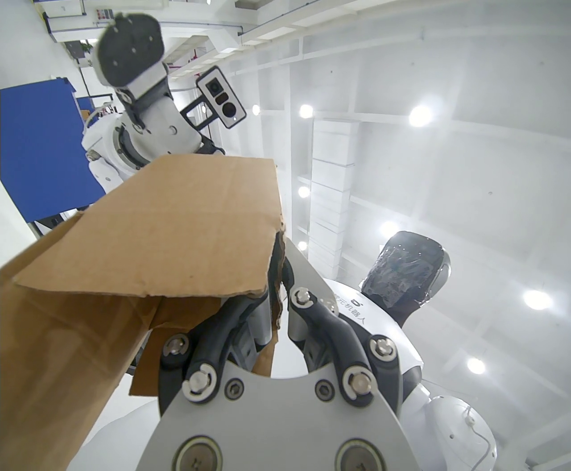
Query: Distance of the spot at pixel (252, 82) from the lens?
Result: 18.1 ft
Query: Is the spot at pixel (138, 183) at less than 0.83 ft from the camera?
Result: yes
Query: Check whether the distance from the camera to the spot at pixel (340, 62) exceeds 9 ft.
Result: yes
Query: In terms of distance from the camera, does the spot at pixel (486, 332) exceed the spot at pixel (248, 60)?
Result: no
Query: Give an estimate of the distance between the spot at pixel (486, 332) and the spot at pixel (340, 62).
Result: 17.2 ft
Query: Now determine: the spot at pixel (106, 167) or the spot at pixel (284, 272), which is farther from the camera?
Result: the spot at pixel (106, 167)
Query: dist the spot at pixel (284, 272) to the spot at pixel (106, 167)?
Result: 1.0 ft
